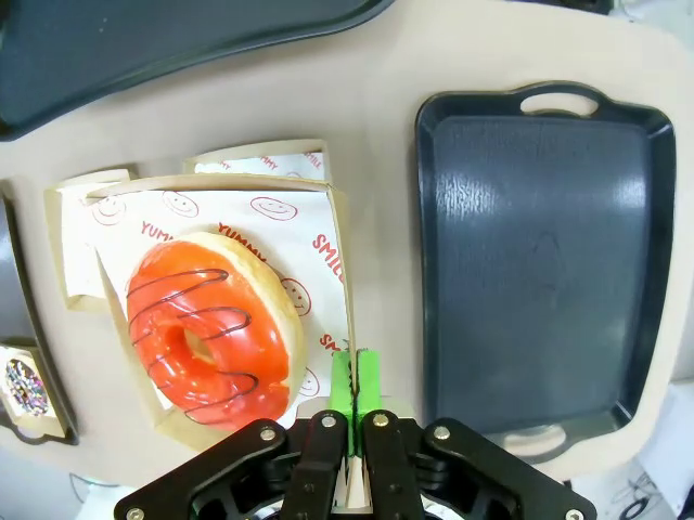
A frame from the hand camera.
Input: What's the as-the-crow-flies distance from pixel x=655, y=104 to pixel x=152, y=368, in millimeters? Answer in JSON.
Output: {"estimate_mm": 506}
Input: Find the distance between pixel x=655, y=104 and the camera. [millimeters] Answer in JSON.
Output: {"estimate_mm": 308}
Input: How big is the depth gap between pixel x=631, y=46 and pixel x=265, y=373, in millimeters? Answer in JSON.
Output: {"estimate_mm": 138}
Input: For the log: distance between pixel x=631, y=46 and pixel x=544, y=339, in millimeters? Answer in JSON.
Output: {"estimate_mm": 342}
